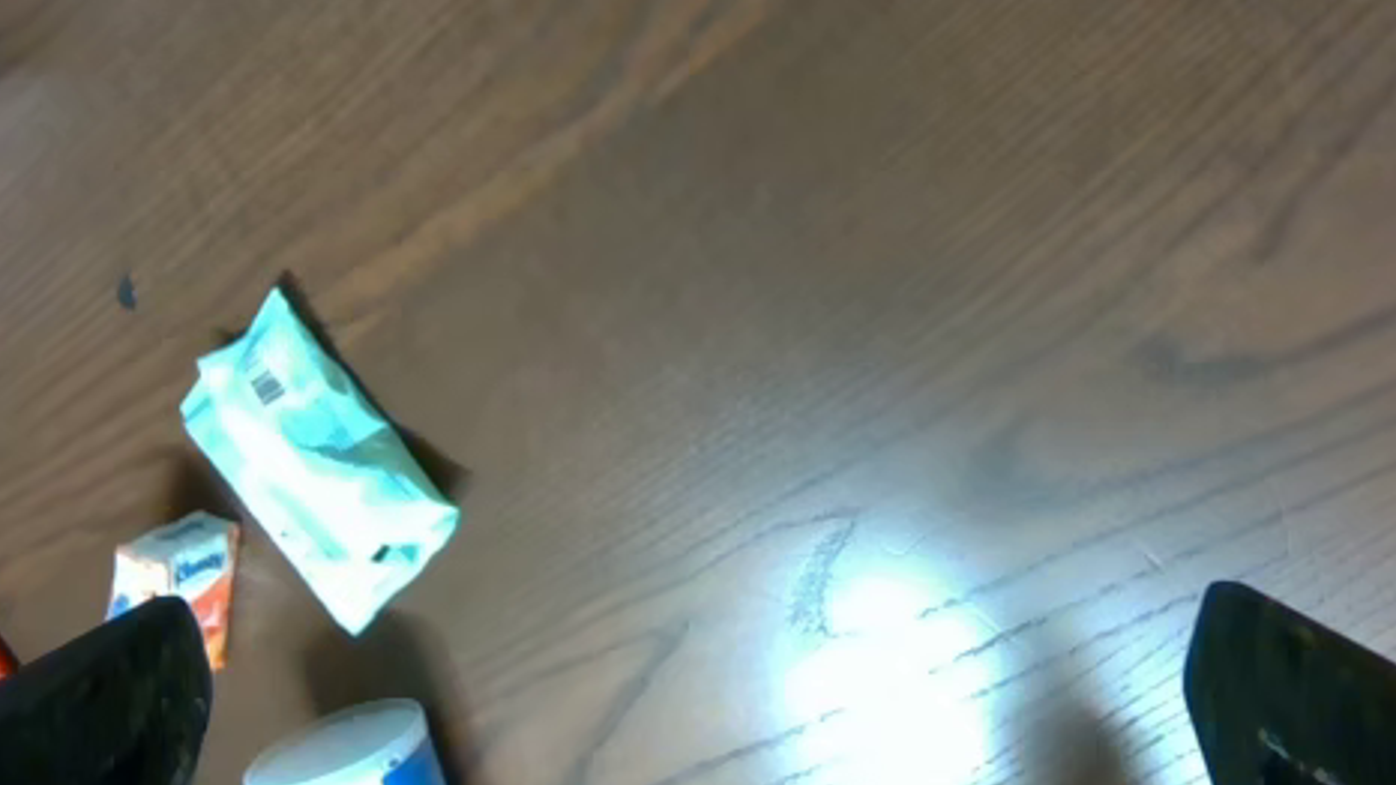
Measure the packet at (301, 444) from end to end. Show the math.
Actual span ≈ 13.0 cm
Edges: (226, 349), (410, 581)
Span in pixels = √((410 - 226)² + (581 - 349)²) = 296 px
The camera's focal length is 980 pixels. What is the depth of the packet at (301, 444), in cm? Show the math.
Depth = focal length × actual span / span in pixels = 980 × 13.0 / 296 = 43.0 cm
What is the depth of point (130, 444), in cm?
45.9
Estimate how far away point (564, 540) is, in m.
0.416
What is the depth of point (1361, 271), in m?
0.336
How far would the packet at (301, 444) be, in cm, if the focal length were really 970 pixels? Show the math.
Depth = focal length × actual span / span in pixels = 970 × 13.0 / 296 = 42.6 cm
